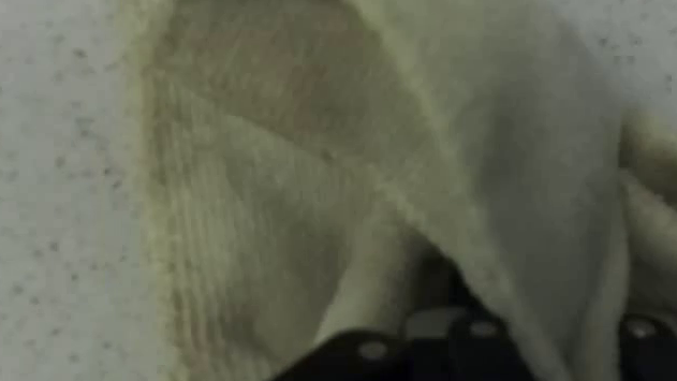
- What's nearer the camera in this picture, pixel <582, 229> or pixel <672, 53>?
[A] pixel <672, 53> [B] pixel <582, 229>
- [B] pixel <582, 229>
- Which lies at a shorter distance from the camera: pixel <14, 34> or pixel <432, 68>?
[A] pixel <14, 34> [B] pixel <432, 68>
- [B] pixel <432, 68>
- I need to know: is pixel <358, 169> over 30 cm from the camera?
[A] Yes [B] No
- [B] No
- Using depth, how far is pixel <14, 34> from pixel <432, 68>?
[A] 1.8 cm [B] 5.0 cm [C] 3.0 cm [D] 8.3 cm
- [D] 8.3 cm
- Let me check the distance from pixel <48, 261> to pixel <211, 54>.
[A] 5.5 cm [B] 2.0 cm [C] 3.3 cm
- [A] 5.5 cm
